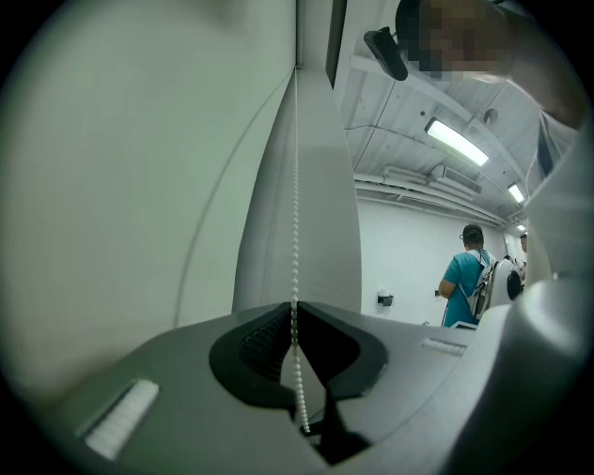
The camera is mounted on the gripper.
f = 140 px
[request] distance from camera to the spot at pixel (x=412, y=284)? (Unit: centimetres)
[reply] About 174.2 centimetres from the camera.
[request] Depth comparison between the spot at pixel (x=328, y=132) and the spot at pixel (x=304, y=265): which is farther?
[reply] The spot at pixel (x=328, y=132) is the more distant one.
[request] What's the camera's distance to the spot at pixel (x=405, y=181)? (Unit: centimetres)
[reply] About 170.5 centimetres from the camera.
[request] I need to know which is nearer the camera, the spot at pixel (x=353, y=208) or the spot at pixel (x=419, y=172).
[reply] The spot at pixel (x=353, y=208) is closer.
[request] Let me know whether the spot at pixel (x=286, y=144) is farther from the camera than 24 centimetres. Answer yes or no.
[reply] Yes.
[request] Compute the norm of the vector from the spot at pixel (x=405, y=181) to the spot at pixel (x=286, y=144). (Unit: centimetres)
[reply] They're about 219.9 centimetres apart.
